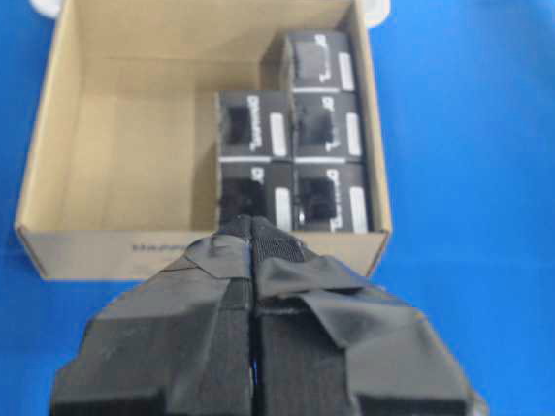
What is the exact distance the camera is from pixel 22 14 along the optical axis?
1.779 ft

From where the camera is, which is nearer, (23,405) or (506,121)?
(23,405)

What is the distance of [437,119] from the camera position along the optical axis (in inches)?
20.57

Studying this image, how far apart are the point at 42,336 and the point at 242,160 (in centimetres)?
17.5

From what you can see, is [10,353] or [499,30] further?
[499,30]

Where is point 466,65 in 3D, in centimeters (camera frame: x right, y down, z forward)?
(17.0, -12.9, 56.0)

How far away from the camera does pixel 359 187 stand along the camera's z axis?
1.376ft

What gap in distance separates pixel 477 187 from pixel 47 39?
1.253 feet

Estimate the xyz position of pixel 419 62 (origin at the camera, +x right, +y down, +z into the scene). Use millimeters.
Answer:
(127, -131, 557)

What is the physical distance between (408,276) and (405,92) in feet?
0.582

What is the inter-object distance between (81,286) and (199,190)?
0.360 feet

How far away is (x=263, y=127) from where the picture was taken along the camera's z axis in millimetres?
445

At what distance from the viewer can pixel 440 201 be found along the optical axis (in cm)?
47.8

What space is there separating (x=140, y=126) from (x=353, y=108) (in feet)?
0.550

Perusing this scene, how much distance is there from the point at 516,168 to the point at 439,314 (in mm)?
153

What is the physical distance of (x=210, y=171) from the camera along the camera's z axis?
47.0cm

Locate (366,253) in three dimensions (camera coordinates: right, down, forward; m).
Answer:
(0.058, 0.030, 0.406)

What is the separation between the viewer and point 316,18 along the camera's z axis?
0.500m

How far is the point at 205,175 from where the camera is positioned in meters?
0.468

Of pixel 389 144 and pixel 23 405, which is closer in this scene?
pixel 23 405

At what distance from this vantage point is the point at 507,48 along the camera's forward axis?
577 millimetres
